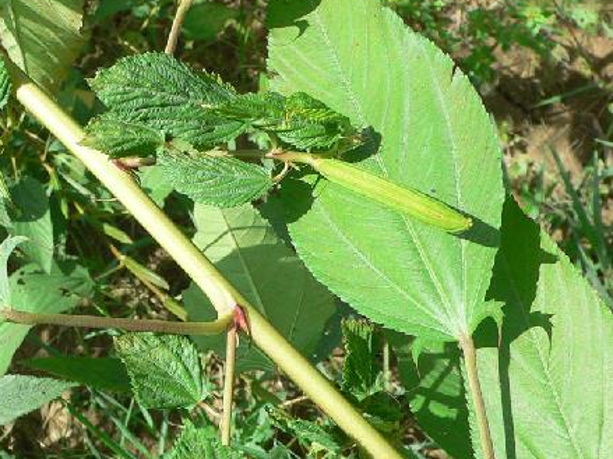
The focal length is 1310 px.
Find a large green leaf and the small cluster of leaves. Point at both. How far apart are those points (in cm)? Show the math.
Large green leaf: at (411, 155), depth ~ 42.4 cm
Small cluster of leaves: at (204, 126), depth ~ 41.3 cm
Difference across the image ~ 6.7 cm
Depth difference = 42.4 - 41.3 = 1.1 cm
Straight-line distance = sqrt(difference across the image**2 + depth difference**2) = sqrt(6.7**2 + 1.1**2) = 6.8 cm
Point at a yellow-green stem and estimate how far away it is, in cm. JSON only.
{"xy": [229, 385], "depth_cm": 38.5}
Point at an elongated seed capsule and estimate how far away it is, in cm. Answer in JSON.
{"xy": [393, 194], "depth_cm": 39.4}
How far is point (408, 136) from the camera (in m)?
0.42
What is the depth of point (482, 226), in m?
0.42
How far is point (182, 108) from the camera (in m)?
0.41
